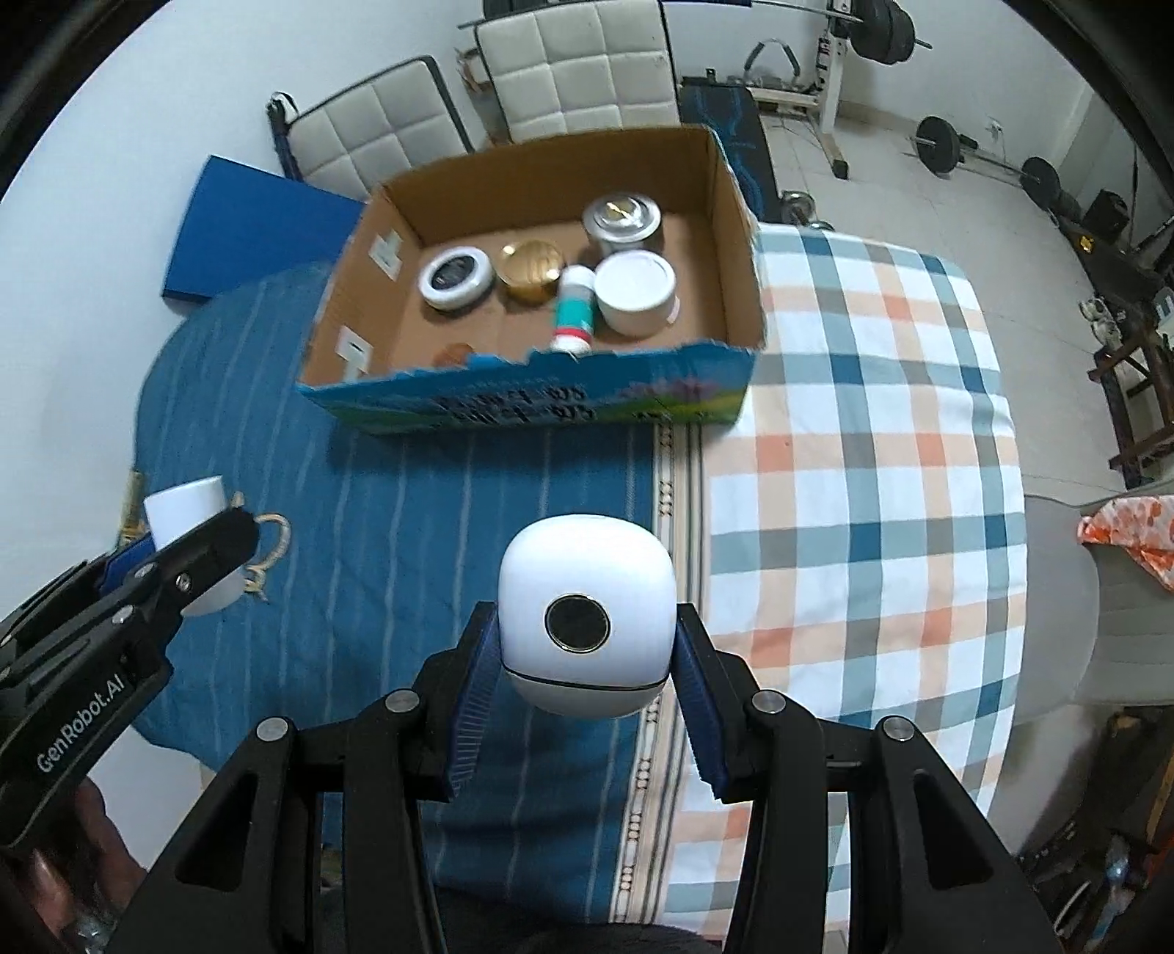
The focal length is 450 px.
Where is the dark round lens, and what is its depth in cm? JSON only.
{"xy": [585, 624], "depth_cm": 9.8}
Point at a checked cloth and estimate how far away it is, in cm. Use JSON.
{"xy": [866, 439], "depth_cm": 29.9}
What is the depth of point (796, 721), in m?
0.064
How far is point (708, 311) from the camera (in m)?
0.344
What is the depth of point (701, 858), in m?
0.249
